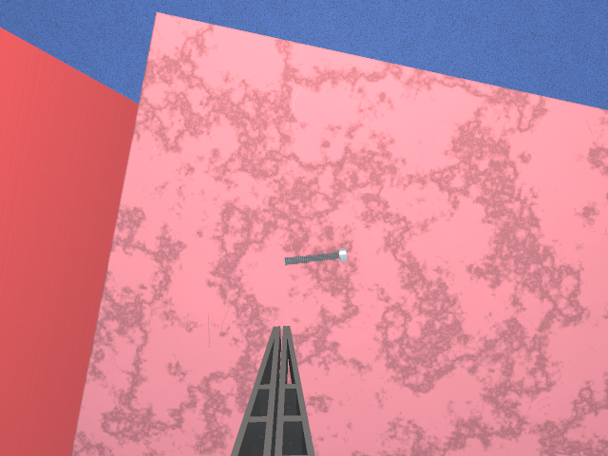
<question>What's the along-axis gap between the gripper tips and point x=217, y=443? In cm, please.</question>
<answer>14.2 centimetres.</answer>
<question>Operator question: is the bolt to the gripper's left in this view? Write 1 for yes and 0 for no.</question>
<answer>0</answer>
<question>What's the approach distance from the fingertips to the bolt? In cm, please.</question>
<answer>18.9 centimetres.</answer>
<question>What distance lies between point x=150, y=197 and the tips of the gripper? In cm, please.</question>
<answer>25.9 centimetres.</answer>
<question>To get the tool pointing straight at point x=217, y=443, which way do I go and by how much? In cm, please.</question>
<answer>7.3 centimetres left, 24.0 centimetres down.</answer>
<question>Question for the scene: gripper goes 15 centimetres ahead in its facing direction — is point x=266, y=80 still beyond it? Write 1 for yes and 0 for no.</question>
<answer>1</answer>
